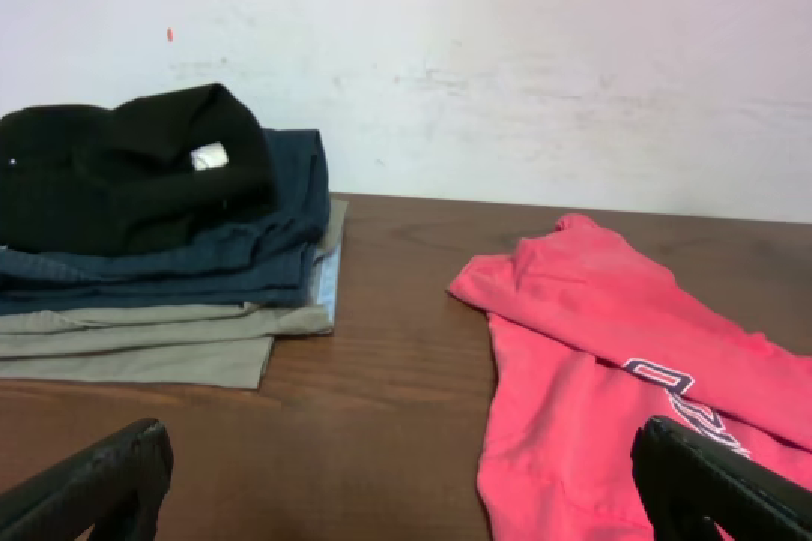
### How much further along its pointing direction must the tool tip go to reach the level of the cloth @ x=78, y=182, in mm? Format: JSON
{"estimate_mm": 284}

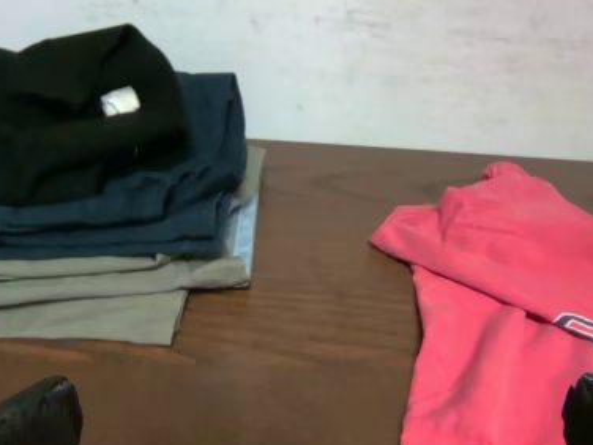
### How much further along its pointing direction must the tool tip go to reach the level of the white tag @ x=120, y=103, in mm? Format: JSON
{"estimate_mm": 347}

